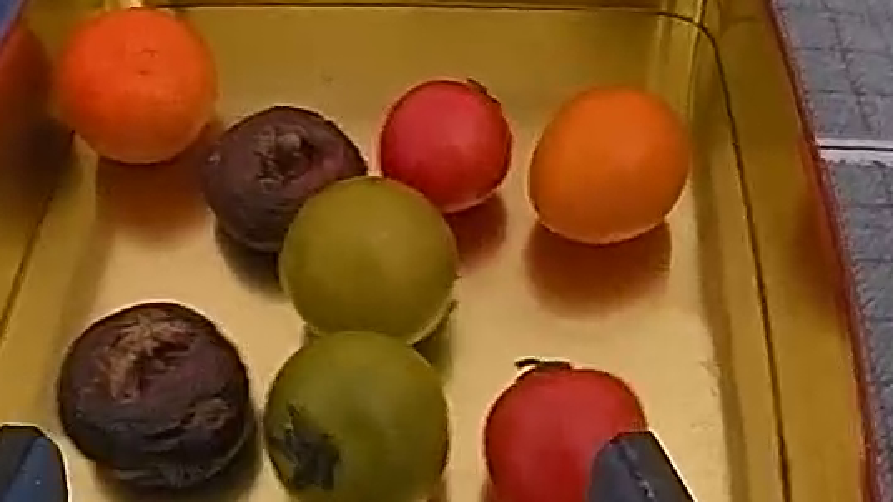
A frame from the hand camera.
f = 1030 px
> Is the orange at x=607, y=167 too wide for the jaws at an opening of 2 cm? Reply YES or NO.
YES.
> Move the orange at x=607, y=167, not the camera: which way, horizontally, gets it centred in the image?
Left.
